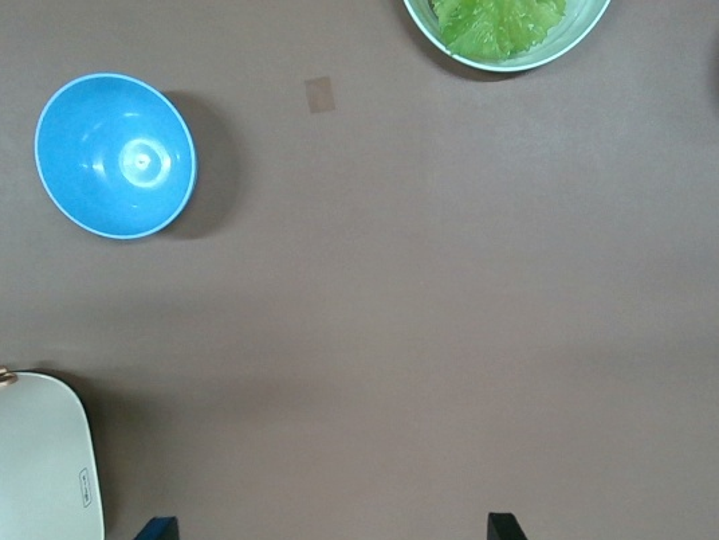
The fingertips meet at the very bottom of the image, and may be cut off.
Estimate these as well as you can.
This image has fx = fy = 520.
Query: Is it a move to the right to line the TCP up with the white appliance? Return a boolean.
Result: False
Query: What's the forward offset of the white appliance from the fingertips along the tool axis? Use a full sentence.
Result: In the pointing direction, the distance still to close between the jaws and the white appliance is 26.3 cm.
